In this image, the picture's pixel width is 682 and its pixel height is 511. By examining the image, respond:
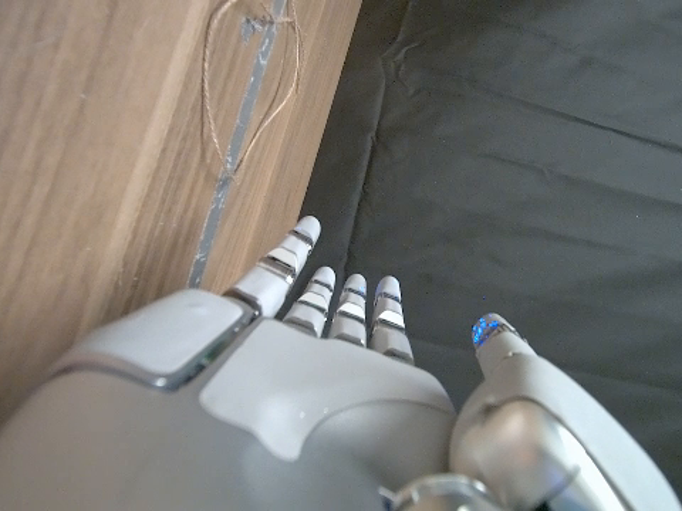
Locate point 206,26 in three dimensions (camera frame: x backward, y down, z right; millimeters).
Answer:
(-179, -113, -70)

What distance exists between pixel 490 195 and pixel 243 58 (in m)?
0.408

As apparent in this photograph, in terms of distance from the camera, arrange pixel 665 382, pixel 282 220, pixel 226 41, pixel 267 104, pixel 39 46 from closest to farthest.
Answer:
pixel 39 46 < pixel 226 41 < pixel 267 104 < pixel 282 220 < pixel 665 382

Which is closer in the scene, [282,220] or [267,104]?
[267,104]

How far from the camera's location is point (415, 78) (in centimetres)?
50.2

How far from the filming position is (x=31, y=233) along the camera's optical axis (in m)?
0.120

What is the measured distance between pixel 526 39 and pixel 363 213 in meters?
0.374

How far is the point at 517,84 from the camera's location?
1.621ft

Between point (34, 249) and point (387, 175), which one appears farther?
point (387, 175)

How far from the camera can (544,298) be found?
0.482 m

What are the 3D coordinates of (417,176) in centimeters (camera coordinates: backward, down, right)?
(-49.6, -11.5, 12.2)

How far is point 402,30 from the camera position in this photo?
1.675 ft

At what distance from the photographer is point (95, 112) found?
131 millimetres

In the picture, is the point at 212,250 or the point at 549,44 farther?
the point at 549,44

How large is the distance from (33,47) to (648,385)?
0.743m

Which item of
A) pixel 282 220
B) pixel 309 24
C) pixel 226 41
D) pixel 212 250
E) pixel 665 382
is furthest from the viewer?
pixel 665 382

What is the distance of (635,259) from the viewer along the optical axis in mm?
477

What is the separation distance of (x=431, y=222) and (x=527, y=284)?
0.183 meters

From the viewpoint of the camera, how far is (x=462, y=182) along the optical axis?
0.493m

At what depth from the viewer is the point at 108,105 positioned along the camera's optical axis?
13.6 cm

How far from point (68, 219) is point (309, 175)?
38.1 cm

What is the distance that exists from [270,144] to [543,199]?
43.2cm

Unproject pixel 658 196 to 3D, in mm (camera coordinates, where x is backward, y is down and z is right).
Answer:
(-479, -90, 525)
